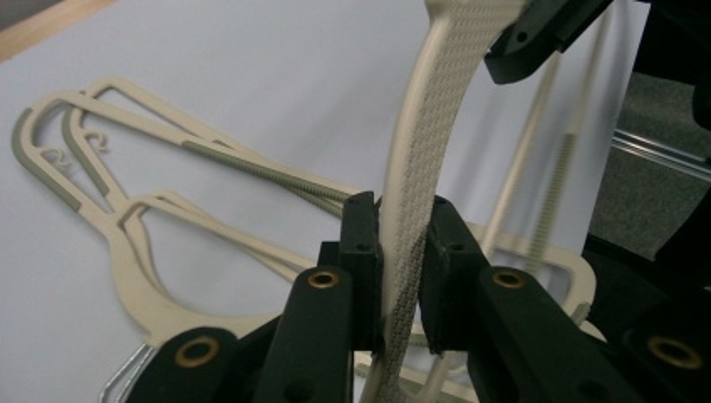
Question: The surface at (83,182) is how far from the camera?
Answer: Approximately 10.1 in.

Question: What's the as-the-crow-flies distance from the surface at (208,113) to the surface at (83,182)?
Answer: Looks like 4.0 in.

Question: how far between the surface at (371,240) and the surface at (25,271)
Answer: ~9.8 in

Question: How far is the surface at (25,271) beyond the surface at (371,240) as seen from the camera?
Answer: By about 5.4 in.

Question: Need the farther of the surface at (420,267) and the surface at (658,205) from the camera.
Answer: The surface at (658,205) is further.

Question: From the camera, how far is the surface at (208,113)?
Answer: The depth is 11.6 in.

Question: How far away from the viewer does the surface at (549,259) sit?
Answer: 8.8 in, roughly.

